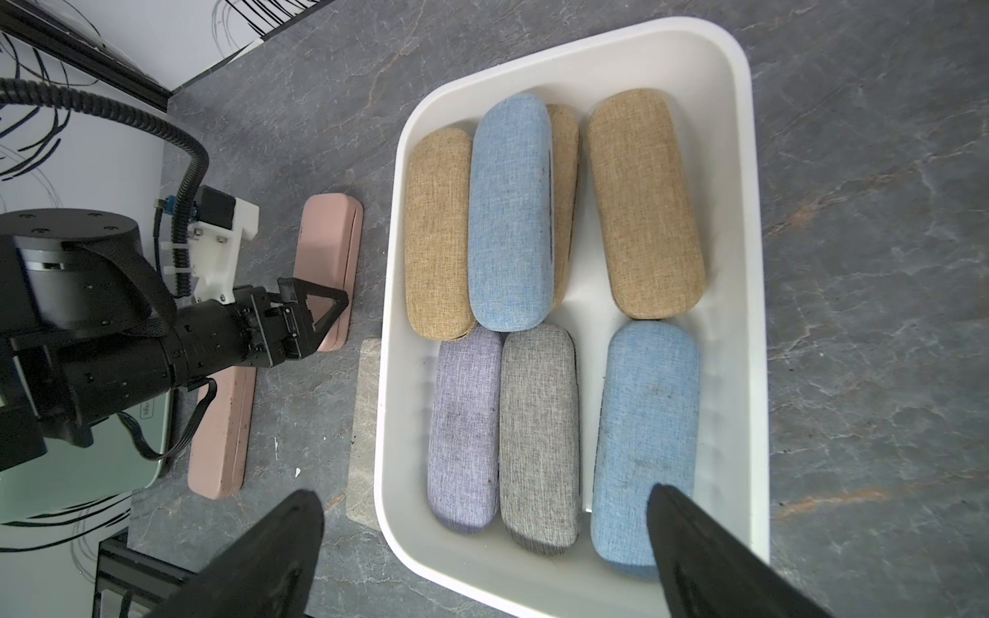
### For a two-finger grasp, how wide is the blue case at 510,235 (millimetres)?
about 60 mm

### Compare the lilac fabric case at 461,475 with the blue case at 510,235: which one is closer to the camera?
the blue case

### From the camera, how far is the white bin (millimetres)?
about 226 mm

### The blue case at 510,235 — real length (millimetres)?
about 155 mm

### Say the depth of the grey fabric case at 541,413. Answer in millimetres.
about 251 mm

